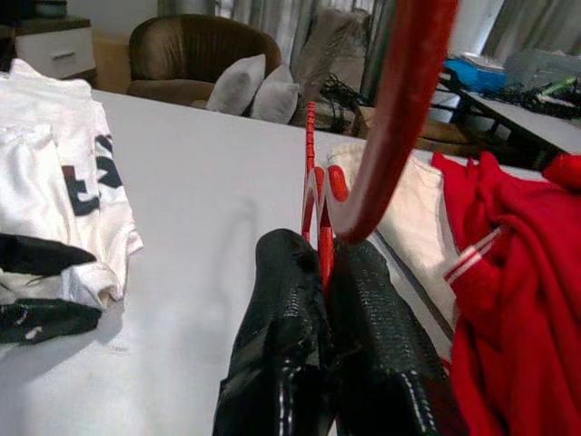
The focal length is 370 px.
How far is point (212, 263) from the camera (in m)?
0.29
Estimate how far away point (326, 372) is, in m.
0.06
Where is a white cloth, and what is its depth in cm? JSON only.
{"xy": [414, 226], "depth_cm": 34.8}
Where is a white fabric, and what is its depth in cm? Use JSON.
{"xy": [239, 82], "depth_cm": 119.3}
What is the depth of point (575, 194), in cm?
34.3
